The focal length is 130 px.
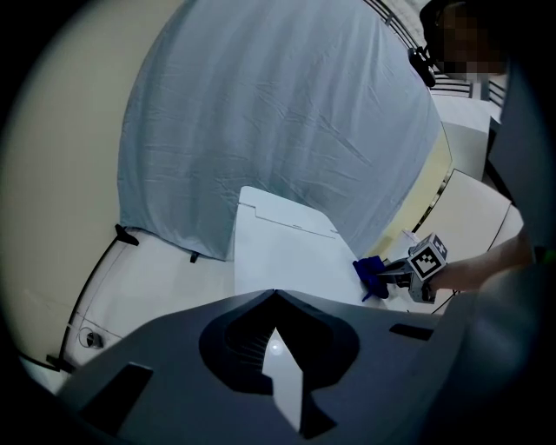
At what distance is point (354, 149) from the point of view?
58.4cm

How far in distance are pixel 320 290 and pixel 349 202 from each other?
66.7 centimetres

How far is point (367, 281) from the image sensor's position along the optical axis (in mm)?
309

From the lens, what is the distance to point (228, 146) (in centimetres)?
47.4

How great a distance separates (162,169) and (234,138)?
356mm

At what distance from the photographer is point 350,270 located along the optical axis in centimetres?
33.8

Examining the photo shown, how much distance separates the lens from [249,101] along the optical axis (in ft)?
1.31

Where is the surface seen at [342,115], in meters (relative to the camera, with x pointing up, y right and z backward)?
(0.487, 0.298, -0.483)

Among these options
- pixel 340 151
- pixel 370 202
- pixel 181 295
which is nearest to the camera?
pixel 181 295

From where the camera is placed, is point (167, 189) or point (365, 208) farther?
point (365, 208)

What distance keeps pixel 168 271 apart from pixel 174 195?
37.7 cm

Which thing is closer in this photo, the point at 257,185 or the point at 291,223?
the point at 291,223

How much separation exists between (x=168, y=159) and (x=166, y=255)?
19.38 inches

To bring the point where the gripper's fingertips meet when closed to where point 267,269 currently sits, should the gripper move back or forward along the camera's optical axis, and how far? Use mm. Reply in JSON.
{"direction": "forward", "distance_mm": 118}

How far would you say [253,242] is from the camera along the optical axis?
269 mm

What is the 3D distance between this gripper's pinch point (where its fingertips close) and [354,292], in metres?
0.28

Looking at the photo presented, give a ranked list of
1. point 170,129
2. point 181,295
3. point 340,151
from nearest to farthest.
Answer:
point 170,129 < point 181,295 < point 340,151

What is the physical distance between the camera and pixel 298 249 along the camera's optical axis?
31.7 centimetres

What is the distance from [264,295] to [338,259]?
330 mm

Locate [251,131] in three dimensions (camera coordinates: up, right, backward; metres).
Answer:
(0.351, -0.110, -0.463)

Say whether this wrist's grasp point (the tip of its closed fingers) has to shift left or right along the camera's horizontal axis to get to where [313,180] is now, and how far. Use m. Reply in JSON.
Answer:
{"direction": "right", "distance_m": 0.161}

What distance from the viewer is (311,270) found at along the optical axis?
0.914 ft

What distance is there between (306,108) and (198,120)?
442mm

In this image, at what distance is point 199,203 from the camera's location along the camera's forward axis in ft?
1.86

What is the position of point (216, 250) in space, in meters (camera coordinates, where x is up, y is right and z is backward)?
(-0.183, -0.359, -0.706)

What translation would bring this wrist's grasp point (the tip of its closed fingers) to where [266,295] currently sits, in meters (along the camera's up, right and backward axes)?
(-0.007, -0.018, 0.014)

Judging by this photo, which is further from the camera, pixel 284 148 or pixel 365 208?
pixel 365 208
